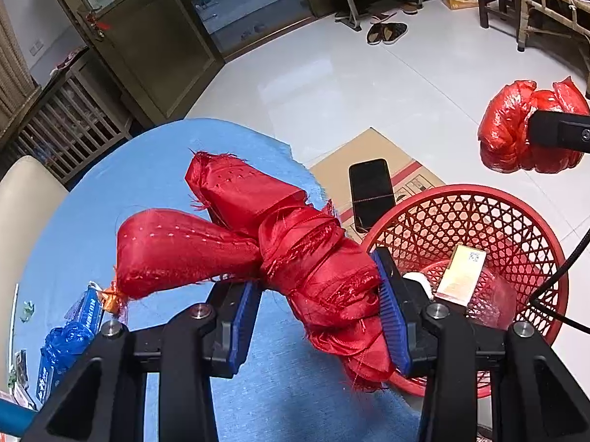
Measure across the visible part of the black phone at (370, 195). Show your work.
Real size ≈ 7.7 cm
Opposite edges: (351, 199), (392, 191)
Size in the image = √((392 − 351)² + (199 − 191)²) = 42 px
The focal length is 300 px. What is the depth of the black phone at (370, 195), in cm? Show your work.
Distance from the camera = focal length × real size / size in the image = 300 × 7.7 / 42 = 55.0 cm
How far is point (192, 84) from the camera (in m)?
2.203
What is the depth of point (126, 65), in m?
1.604
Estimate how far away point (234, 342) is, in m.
0.070
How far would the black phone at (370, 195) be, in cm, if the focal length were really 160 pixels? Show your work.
Distance from the camera = focal length × real size / size in the image = 160 × 7.7 / 42 = 29.3 cm
